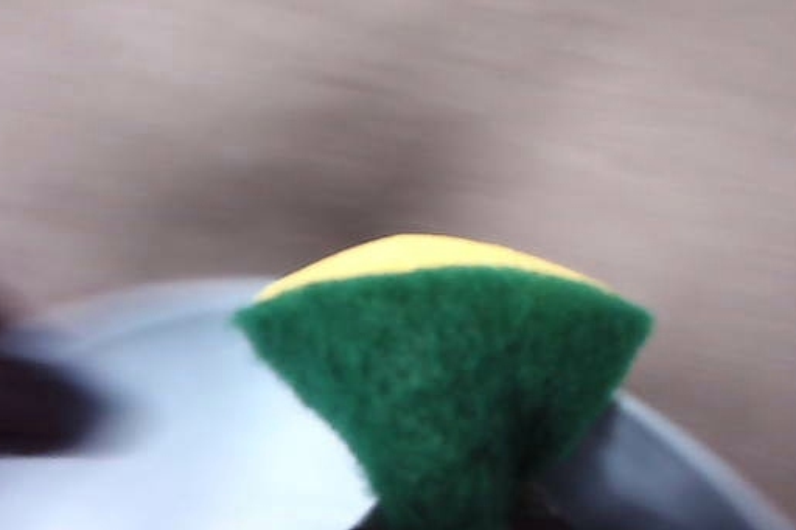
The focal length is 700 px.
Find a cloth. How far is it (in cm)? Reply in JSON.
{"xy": [446, 381], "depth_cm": 9.0}
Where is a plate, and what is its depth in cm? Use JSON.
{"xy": [151, 442], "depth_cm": 21.0}
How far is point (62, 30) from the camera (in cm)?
35.4
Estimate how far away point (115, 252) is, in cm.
29.6
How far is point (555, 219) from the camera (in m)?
0.282
